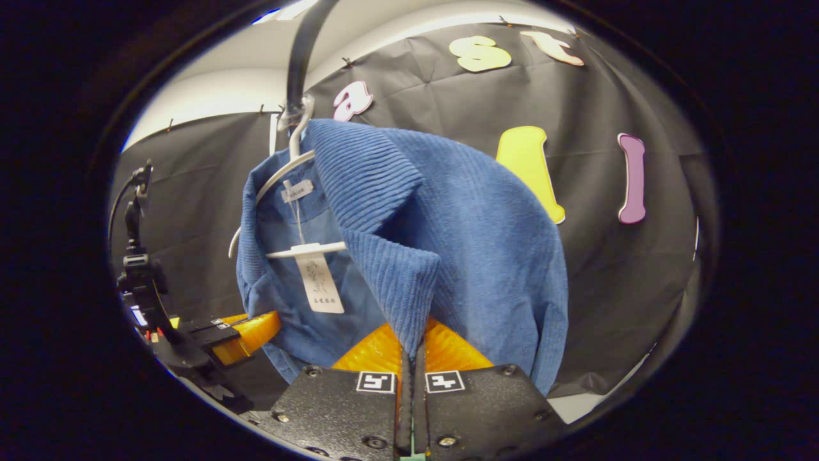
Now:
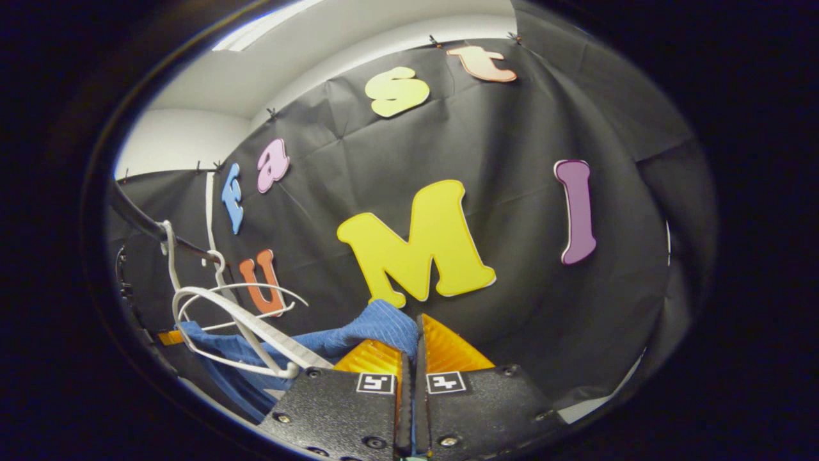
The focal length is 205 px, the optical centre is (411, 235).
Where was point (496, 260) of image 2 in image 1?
[566, 201]
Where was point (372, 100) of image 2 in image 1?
[458, 57]
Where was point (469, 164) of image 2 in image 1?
[549, 118]
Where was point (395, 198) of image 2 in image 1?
[482, 134]
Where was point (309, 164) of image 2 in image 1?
[394, 101]
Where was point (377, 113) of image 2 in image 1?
[463, 67]
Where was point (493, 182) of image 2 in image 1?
[568, 136]
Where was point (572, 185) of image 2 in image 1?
[631, 155]
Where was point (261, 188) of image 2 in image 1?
[339, 120]
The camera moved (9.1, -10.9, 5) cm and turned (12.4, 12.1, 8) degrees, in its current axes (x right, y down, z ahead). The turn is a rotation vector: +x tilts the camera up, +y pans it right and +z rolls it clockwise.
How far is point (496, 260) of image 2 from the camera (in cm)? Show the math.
In image 1: (566, 201)
Lens distortion: too large to triangulate
Depth by eye ~ 43.4 cm
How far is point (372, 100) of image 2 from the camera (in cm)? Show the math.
In image 1: (458, 57)
Lens distortion: too large to triangulate
Depth by eye ~ 52.6 cm
